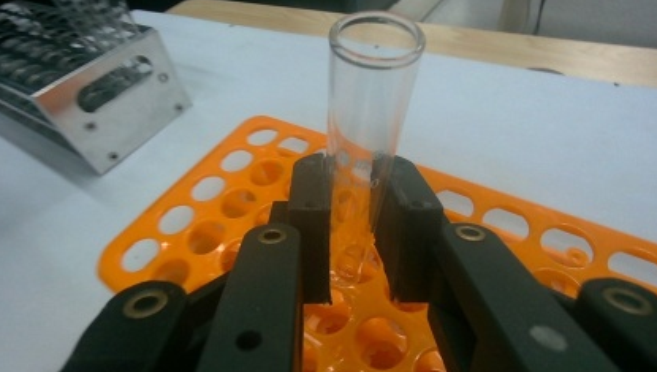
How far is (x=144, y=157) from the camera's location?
10.97 inches

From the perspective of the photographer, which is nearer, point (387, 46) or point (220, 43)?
point (387, 46)

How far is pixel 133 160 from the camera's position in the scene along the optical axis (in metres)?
0.277

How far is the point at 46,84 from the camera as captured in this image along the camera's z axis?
224 millimetres

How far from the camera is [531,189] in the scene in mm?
209

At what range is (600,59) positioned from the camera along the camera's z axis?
0.319 m

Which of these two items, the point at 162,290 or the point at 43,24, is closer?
the point at 162,290

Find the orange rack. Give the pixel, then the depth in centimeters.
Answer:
(228, 203), 17.0 centimeters

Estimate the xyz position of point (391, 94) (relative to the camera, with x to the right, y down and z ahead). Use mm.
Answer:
(12, -18, 68)

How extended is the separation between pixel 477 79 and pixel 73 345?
33.2 centimetres

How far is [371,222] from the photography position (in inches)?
3.71

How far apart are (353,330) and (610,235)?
0.345 ft

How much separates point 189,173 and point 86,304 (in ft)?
0.329

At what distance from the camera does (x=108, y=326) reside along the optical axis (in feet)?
0.175

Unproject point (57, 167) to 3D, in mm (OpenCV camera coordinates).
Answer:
(-227, -16, 285)

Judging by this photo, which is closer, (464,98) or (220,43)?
(464,98)

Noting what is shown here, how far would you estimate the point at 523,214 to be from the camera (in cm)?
14.4

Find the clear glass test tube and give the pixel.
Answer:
(374, 116)

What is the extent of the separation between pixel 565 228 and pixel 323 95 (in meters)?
0.216
